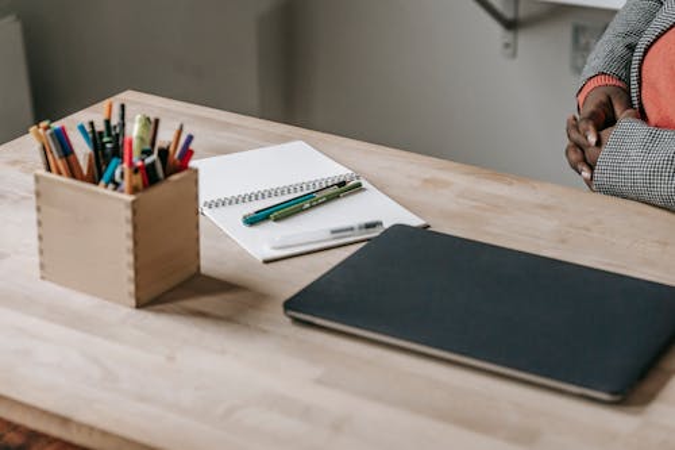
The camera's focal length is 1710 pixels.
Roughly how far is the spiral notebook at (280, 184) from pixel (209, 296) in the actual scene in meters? Estimated: 0.27 m.
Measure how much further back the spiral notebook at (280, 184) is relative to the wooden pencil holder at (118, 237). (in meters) Depth difference is 0.28 m.
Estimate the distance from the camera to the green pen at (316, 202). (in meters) The camera is 1.89 m from the green pen at (316, 202).
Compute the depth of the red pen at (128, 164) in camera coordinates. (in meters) Somewhere near 1.66 m.
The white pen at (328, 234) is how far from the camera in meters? Maybe 1.82 m.
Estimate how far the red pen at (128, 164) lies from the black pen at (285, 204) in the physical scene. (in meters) My estimate is 0.27 m.
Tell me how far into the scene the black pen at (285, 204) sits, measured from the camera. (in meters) The black pen at (285, 204) sits about 1.88 m away.
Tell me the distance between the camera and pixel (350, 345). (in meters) It's 1.63 m away.
